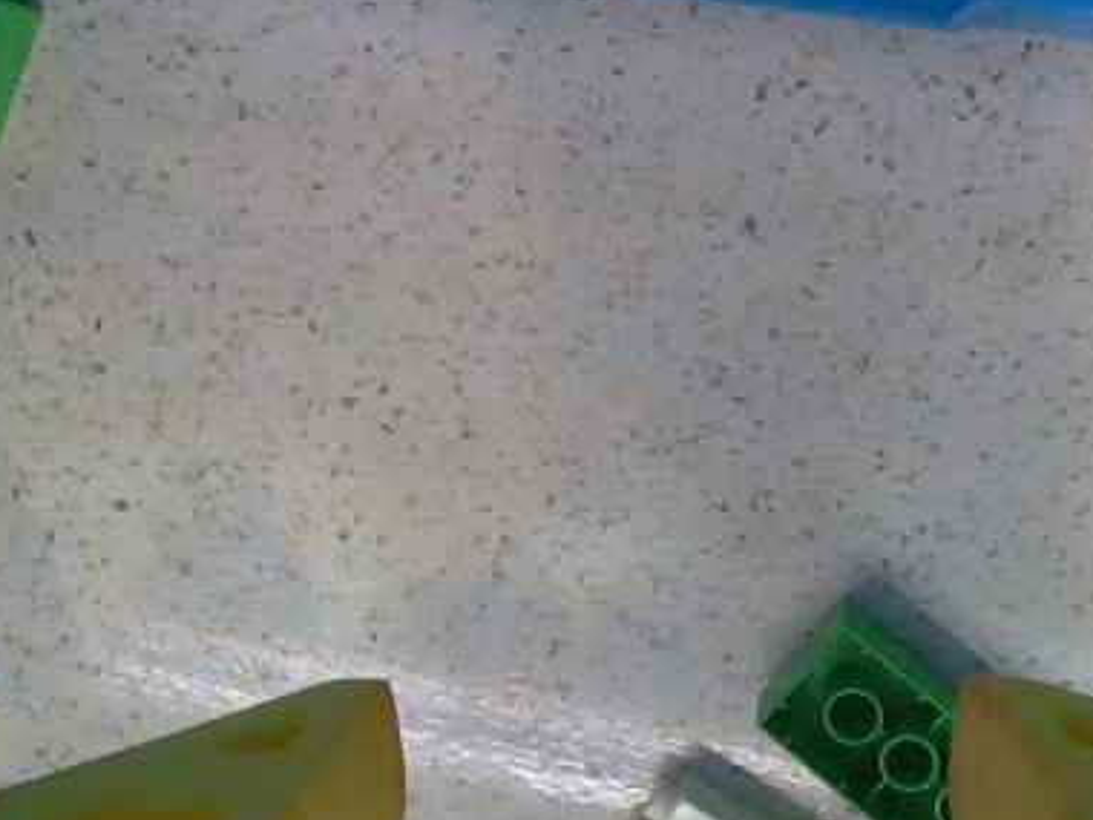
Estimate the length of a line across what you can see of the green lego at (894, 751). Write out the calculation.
True size ~ 3.8 cm
Edge pixels: (852, 803), (957, 677)
Size in the image = sqrt((957 - 852)**2 + (803 - 677)**2) = 164 px
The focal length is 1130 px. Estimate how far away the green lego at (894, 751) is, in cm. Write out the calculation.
Depth = focal length * true size / size in the image = 1130 * 3.8 / 164 = 26.2 cm
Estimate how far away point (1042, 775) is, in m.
0.07
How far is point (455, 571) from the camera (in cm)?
28.5
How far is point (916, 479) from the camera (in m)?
0.27
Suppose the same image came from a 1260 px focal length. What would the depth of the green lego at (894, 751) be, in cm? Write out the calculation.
Depth = focal length * true size / size in the image = 1260 * 3.8 / 164 = 29.2 cm
